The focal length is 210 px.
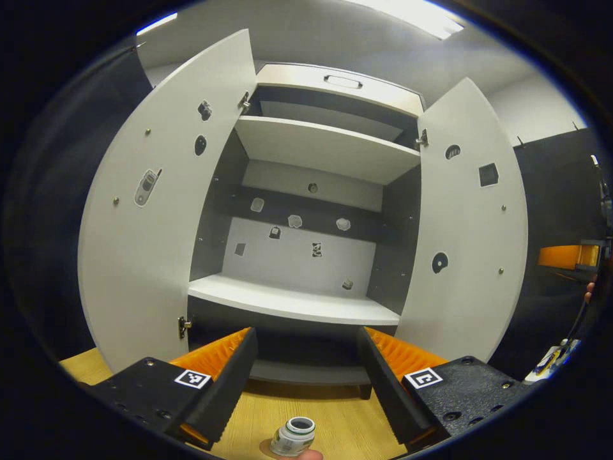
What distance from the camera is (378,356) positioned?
3.71 inches

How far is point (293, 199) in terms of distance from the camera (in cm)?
64.9

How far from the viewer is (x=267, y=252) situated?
0.636 m

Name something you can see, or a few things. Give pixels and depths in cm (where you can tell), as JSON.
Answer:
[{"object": "cabinet", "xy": [311, 211], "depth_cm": 65.0}, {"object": "bottle", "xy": [293, 437]}, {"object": "wooden desk", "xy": [343, 421]}]

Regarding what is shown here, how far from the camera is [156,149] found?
185mm

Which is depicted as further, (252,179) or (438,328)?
(252,179)

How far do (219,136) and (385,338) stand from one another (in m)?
0.447

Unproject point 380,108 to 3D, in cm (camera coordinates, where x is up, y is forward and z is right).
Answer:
(39.4, 45.9, 21.1)

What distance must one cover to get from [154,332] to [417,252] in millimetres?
528

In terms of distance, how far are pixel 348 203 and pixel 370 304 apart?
0.367 m

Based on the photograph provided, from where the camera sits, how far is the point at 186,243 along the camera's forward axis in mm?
328

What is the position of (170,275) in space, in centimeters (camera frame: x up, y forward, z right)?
(-8.6, 28.1, -22.9)

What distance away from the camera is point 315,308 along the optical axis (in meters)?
0.411

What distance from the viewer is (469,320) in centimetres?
19.2

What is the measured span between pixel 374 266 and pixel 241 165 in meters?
0.562

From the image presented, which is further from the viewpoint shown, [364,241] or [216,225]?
[364,241]

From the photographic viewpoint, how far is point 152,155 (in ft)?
0.603

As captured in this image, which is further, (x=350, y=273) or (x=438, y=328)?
(x=350, y=273)
